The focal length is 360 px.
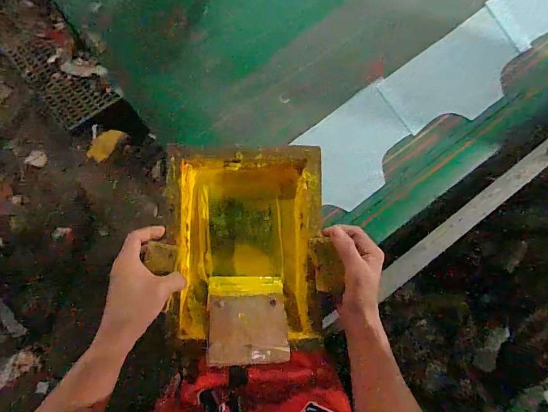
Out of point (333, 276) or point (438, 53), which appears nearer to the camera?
point (333, 276)

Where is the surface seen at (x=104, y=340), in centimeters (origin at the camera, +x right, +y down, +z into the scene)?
(-19.4, 15.3, 39.1)

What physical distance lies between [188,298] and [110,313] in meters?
0.11

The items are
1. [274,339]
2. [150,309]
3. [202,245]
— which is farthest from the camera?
[202,245]

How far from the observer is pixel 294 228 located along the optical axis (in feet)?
1.69

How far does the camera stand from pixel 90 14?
554 millimetres

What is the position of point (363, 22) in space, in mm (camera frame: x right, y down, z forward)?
(155, -322, 656)

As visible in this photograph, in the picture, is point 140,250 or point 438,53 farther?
point 438,53

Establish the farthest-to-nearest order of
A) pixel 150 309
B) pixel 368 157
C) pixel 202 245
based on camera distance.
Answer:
pixel 368 157, pixel 202 245, pixel 150 309

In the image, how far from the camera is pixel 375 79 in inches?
25.97

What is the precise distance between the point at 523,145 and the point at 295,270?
494 millimetres

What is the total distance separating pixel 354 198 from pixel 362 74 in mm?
226

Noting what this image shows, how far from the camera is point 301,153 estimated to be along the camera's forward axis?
49.1cm

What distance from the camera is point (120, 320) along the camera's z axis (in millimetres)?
397

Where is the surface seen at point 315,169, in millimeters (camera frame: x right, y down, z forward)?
(55, -48, 488)

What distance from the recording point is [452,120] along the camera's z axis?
66.9 cm

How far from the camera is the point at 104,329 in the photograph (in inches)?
15.44

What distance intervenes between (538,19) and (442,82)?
9.72 inches

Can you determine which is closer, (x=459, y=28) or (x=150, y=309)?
(x=150, y=309)

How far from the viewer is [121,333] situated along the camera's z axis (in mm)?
397

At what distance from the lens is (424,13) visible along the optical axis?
68.6 cm

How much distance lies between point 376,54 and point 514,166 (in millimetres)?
323

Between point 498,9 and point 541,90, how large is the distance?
17.6cm
